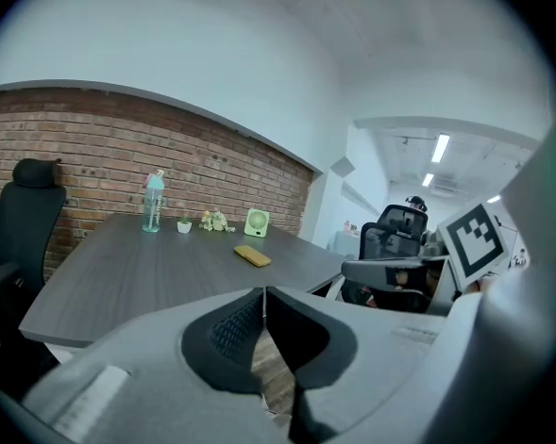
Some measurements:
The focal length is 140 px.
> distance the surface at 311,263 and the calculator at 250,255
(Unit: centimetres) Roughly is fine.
~30 centimetres
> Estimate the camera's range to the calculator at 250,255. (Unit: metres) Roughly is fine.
~0.54 metres
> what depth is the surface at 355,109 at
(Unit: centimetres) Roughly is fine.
~136 centimetres
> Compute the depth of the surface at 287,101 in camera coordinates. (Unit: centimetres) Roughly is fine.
~95 centimetres
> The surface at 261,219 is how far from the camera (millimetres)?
~889 millimetres
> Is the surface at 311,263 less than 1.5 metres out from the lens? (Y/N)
Y
